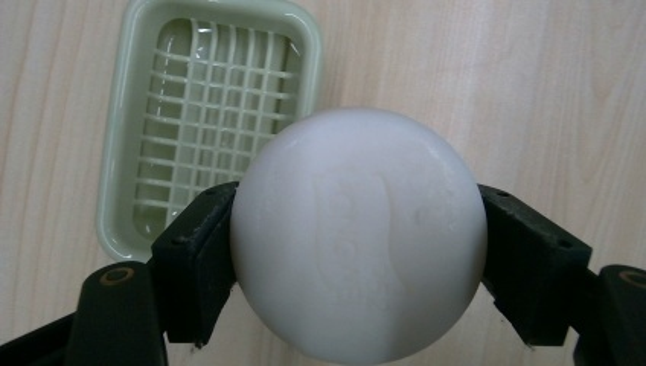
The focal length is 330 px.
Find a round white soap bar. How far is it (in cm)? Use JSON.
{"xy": [360, 220], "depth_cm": 7.2}
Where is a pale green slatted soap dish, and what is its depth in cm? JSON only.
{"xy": [218, 67], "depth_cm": 15.5}
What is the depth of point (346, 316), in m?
0.07
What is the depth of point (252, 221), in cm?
7.7
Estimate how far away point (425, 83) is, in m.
0.17
